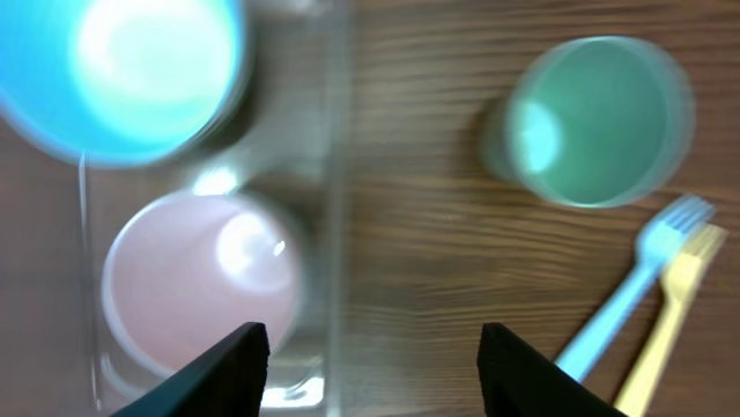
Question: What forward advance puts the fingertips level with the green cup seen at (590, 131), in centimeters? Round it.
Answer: 15

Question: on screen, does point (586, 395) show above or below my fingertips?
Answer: below

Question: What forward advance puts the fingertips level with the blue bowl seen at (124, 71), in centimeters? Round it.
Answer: 16

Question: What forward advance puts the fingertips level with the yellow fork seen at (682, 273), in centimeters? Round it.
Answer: 15

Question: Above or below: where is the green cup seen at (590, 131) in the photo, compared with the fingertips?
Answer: above

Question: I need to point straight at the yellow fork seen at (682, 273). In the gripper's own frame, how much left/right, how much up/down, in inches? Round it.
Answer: right by 9, then down by 3

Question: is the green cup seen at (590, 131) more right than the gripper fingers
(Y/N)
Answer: Y

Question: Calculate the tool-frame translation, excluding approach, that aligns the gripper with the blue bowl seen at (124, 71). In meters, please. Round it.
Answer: left by 0.14, then up by 0.05

